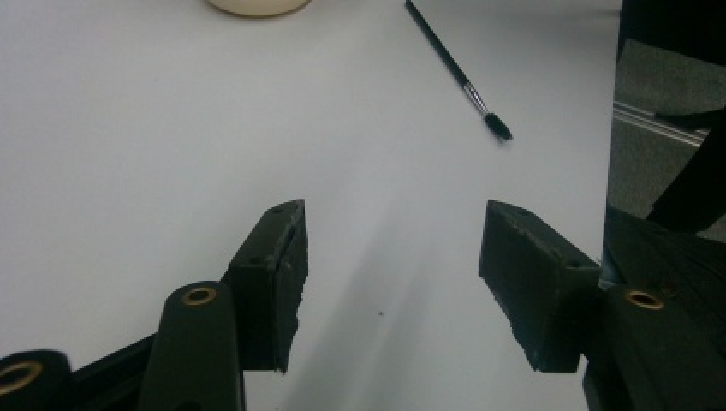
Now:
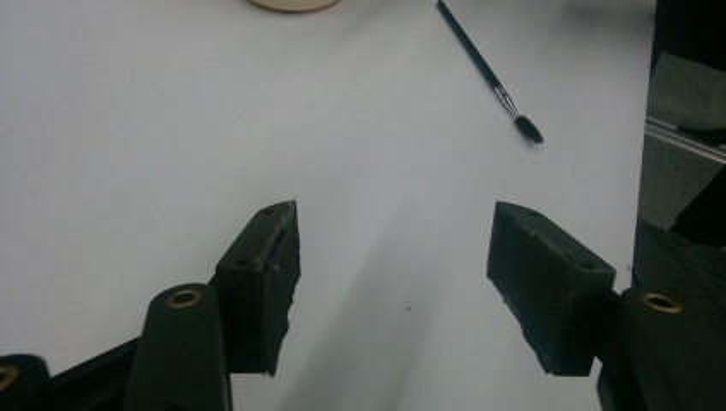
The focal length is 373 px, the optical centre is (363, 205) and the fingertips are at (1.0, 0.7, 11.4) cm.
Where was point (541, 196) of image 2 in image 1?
[516, 192]
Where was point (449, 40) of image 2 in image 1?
[418, 39]
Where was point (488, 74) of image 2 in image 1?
[457, 72]
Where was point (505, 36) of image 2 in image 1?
[473, 34]
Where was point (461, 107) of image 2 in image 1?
[432, 106]
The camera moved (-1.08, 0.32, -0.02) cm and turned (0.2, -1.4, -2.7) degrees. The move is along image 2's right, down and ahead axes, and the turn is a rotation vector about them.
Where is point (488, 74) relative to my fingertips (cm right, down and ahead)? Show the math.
In image 1: (457, 72)
Lens distortion: small
Corrected for the turn = (457, 72) rotated by (-0.2, 1.4, 2.7) degrees = (473, 77)
Disparity in x = 473 - 488 = -15 px
Pixels from centre = 473 - 363 = 110 px
Depth = (focal length × move right - pixels from centre × move ahead) / disparity = (373 × (-1.08) - 110 × (-0.02)) / (-15) = (-402.84 - (-2.2)) / (-15) = -400.64 / (-15) = 26.7 cm
Right of the camera = (x - centre x) × depth / focal length = (488 - 363) × 26.7 / 373 = 8.9 cm
Down from the camera = (y - centre y) × depth / focal length = (74 - 205) × 26.7 / 373 = -9.4 cm
From the fingertips = (right, down, depth) - fingertips = (8.9, -9.4, 26.7) - (1.0, 0.7, 11.4) = (7.9, -10.1, 15.3) cm
If I closed now, would that point be between the fingertips? no
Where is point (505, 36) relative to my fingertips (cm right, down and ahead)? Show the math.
In image 1: (473, 34)
Lens distortion: small, but the parallax is too slight for a reliable depth
Depth by eye ≈ 30.6 cm
Right of the camera ≈ 11.8 cm
Down from the camera ≈ -14.0 cm
From the fingertips = (right, down, depth) - fingertips = (11.8, -14.0, 30.6) - (1.0, 0.7, 11.4) = (10.8, -14.7, 19.2) cm
If I closed now, would that point be between the fingertips? no
